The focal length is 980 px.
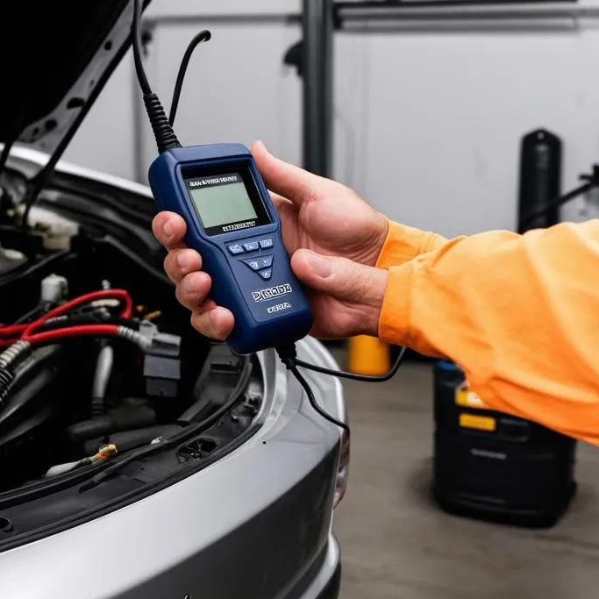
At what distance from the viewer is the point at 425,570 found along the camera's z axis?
2.75m

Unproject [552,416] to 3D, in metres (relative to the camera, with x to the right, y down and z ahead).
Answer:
(0.22, 0.10, 0.86)

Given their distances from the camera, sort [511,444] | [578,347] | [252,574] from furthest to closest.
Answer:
[511,444]
[252,574]
[578,347]

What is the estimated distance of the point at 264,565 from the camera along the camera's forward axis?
1.33 metres

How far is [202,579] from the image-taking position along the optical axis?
3.90 feet

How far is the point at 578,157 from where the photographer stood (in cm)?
462

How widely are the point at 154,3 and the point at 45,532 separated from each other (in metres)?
4.60

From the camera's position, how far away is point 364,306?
1.08 metres

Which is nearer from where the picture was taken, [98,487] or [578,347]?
[578,347]

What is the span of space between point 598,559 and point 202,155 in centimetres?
211

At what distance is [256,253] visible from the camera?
1.16 m

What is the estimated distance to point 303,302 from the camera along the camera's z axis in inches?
45.6

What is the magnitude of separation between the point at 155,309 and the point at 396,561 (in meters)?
1.15

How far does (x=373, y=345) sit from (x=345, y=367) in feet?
0.86

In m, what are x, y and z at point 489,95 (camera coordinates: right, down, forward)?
(0.90, -0.97, 4.71)

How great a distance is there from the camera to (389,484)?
130 inches

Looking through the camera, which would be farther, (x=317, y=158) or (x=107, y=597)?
(x=317, y=158)

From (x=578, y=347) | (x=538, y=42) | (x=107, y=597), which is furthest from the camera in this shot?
(x=538, y=42)

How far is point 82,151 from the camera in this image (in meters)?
5.62

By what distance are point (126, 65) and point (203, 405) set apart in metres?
4.34

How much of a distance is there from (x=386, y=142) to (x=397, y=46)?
0.47 metres

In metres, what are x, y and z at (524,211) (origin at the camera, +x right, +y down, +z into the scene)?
(1.05, -0.41, 4.62)

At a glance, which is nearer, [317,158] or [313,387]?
[313,387]
